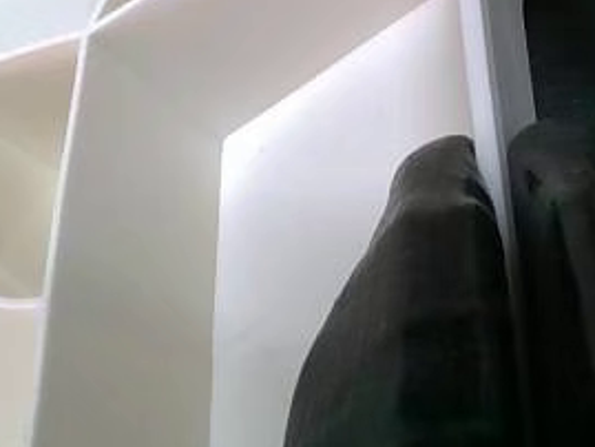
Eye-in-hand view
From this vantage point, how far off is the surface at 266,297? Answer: ~143mm
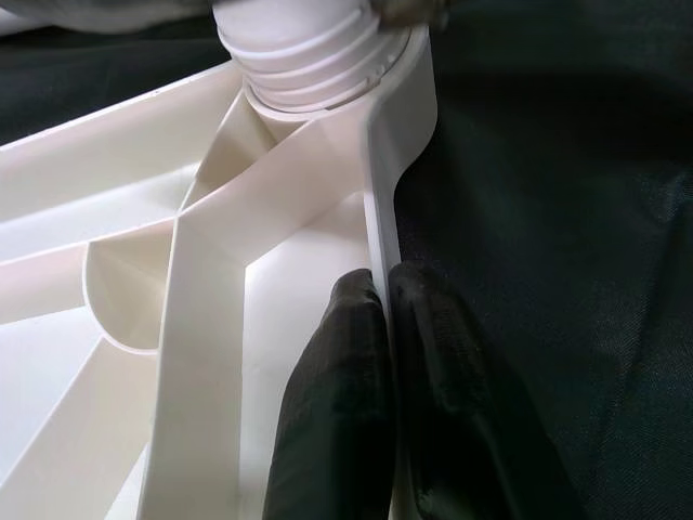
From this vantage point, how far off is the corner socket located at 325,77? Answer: ~114mm
